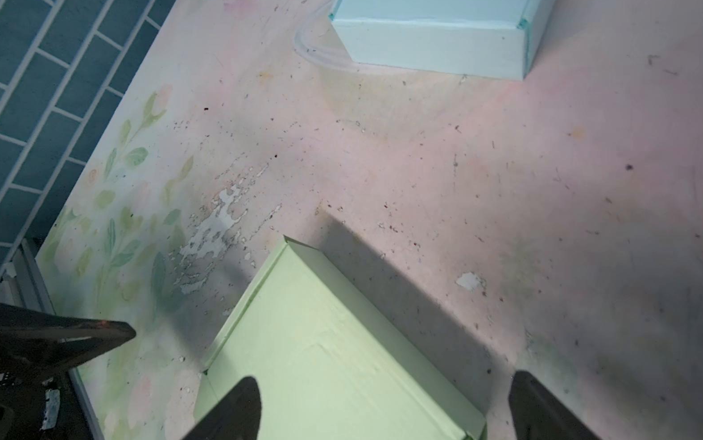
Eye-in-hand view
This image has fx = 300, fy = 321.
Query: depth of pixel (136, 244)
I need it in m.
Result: 0.381
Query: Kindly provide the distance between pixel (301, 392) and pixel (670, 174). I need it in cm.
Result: 22.9
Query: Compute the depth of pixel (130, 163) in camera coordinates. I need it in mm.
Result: 440
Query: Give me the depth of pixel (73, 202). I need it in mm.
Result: 498
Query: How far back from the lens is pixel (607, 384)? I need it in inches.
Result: 5.5
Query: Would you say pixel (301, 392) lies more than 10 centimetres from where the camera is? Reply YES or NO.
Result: YES
